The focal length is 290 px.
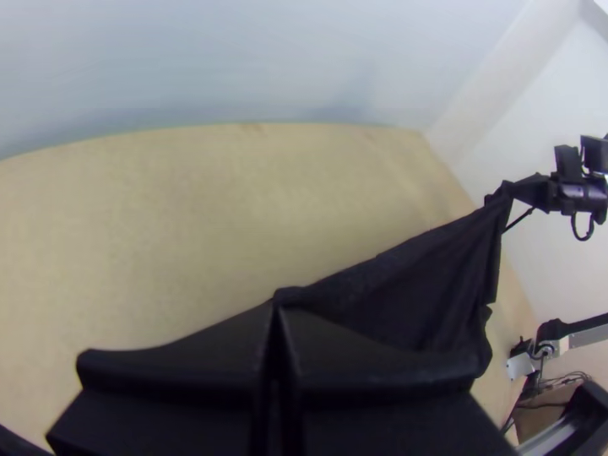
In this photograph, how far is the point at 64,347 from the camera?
0.199 meters

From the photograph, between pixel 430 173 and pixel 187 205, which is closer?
pixel 187 205

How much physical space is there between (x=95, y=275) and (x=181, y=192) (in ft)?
0.525

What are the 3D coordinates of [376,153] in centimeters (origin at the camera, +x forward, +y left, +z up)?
(64.3, -16.8, 17.1)

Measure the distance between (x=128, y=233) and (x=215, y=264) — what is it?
113 mm

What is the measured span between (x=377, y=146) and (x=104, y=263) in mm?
610

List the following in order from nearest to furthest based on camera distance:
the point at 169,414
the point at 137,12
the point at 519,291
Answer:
the point at 169,414 → the point at 137,12 → the point at 519,291

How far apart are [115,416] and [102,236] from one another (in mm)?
323

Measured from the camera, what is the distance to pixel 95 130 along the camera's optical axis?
361 mm

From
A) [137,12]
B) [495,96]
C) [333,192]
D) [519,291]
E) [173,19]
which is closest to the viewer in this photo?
[137,12]

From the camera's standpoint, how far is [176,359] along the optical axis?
0.141ft

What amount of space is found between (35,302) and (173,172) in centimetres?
25.4

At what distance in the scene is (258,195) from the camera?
41.7cm

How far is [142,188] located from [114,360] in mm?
358

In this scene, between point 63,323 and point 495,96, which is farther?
point 495,96

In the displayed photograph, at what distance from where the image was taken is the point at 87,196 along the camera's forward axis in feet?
0.964

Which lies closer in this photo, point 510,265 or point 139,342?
point 139,342

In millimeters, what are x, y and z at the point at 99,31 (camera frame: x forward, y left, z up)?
(241, 255, 260)

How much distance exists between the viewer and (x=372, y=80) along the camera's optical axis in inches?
25.54

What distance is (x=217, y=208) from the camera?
37.4 cm

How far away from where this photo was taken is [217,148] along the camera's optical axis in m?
0.435

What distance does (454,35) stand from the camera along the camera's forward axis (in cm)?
61.8

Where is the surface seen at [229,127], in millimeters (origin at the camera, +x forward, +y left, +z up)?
(476, 127, 176)
